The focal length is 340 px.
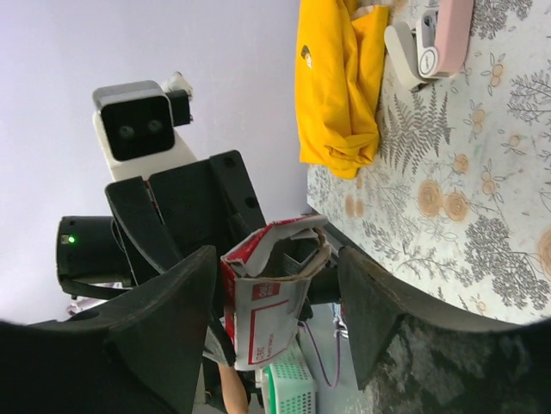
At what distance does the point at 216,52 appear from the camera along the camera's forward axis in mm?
747

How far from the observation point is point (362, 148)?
44.0 centimetres

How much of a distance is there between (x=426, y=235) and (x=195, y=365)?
31.4cm

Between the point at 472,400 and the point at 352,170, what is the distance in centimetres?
48.1

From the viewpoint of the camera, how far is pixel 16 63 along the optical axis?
676mm

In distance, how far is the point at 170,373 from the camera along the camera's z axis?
87 mm

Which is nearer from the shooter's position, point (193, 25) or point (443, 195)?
point (443, 195)

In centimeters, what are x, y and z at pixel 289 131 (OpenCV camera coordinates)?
(2.7, -19.3, 82.3)

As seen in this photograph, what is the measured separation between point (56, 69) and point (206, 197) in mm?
689

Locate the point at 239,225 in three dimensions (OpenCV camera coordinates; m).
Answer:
(-0.024, 0.009, 0.205)

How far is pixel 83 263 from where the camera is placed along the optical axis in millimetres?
251

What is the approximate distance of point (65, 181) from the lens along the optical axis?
29.69 inches

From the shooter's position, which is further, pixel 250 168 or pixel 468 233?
pixel 250 168

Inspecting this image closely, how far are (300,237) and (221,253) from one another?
0.347 ft

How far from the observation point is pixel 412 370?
2.55 inches

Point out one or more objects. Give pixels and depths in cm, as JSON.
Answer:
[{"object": "yellow cloth", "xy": [336, 78], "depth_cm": 42.8}, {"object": "pale block", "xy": [406, 44], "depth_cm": 31.7}, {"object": "pink stapler", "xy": [454, 24], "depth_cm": 27.7}]

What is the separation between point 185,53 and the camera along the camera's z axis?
736 mm

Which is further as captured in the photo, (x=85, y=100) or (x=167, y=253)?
(x=85, y=100)
